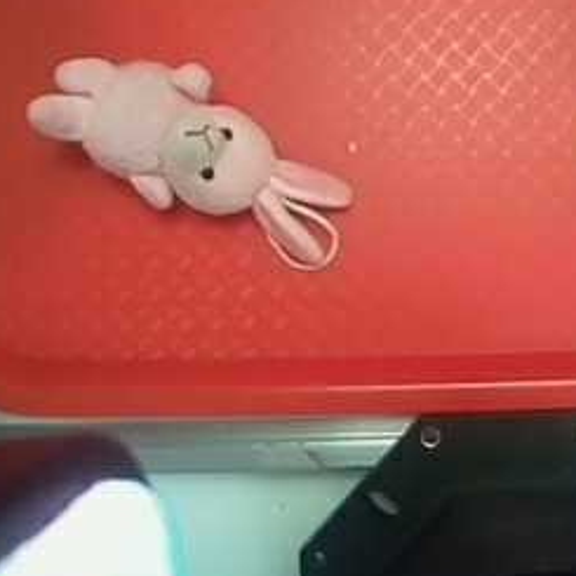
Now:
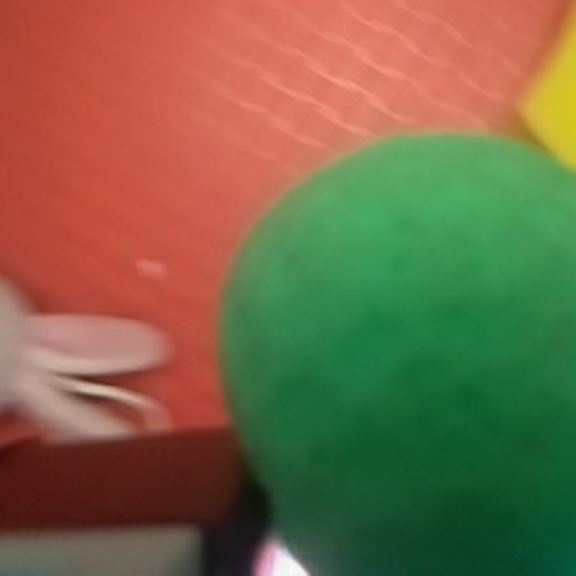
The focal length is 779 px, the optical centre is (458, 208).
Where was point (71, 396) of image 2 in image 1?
[288, 211]
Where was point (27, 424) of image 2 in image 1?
[257, 221]
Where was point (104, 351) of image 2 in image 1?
[314, 190]
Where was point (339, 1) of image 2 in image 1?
[510, 5]
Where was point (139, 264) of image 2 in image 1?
[348, 143]
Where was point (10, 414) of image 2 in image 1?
[247, 213]
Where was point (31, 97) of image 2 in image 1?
[301, 22]
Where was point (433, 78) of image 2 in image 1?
[559, 68]
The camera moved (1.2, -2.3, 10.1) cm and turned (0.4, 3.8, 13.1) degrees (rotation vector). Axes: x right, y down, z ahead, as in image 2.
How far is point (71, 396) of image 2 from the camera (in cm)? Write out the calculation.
Match in image 1: (288, 211)
Lens distortion: too large to triangulate
Estimated depth: about 17.3 cm
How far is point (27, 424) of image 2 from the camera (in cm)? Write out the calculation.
Match in image 1: (257, 221)
Lens distortion: too large to triangulate
Estimated depth: about 17.5 cm
